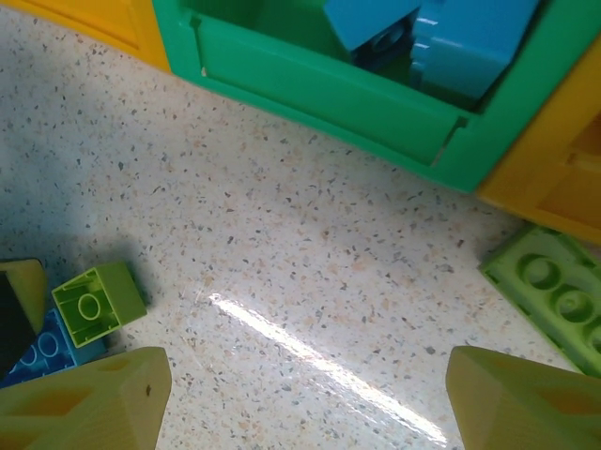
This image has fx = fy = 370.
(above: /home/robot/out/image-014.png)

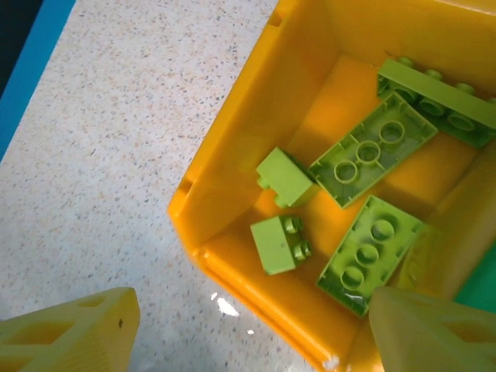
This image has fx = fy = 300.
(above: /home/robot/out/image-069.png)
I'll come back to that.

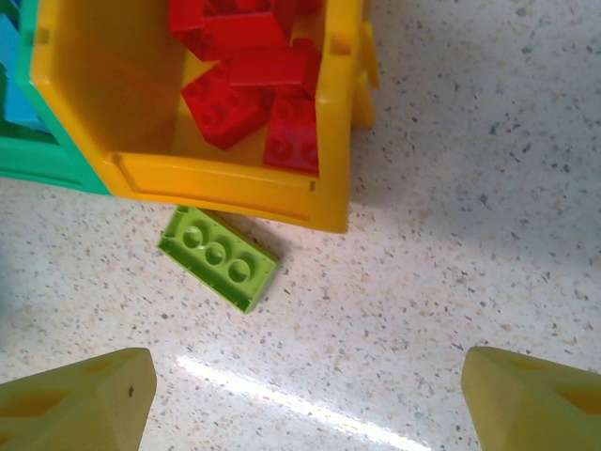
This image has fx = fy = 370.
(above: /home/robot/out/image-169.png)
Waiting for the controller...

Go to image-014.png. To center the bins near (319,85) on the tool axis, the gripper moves 4 mm to the right and 61 mm up.
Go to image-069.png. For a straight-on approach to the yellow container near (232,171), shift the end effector 11 mm to the left and 6 mm up.
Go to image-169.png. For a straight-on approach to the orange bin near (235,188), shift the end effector 30 mm to the left and 19 mm up.
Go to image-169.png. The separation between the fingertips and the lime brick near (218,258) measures 113 mm.
